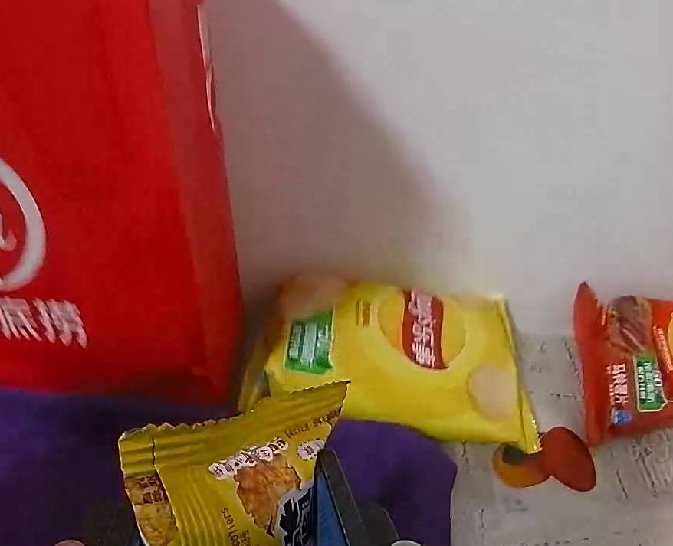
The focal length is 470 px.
Q1. The spot at (303,409) or the red paper bag @ (45,190), which one's closer?
A1. spot at (303,409)

Q2. How far is the spot at (585,246) from me, looking through this camera (cm)?
A2. 33.4

Q3. Depth reading at the purple cloth @ (14,458) (cm)?
A3. 22.4

Q4. What distance separates the yellow cracker packet @ (237,527) from the camera (cm)?
A4. 8.0

Q5. What's the distance to the spot at (34,506) from the camera position (cm)?
A5. 20.2

Q6. How much more distant from the viewpoint is the spot at (480,71) than the spot at (136,143) (cm)?
A6. 10.2

